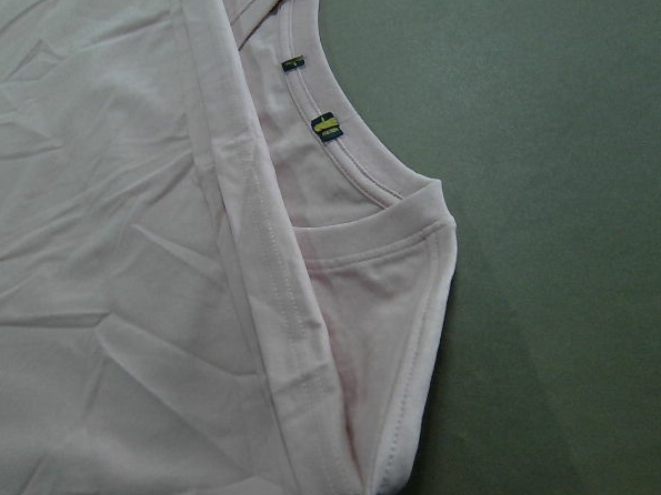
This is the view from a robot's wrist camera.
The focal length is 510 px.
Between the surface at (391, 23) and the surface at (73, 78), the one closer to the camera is the surface at (391, 23).
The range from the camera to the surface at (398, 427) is 167 millimeters.
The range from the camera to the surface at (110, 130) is 294 millimeters.
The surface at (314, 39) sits 285 millimeters from the camera.
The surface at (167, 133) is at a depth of 282 millimeters.
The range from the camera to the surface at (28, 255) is 272 millimeters.
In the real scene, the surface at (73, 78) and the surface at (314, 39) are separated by 157 millimeters, point to point.
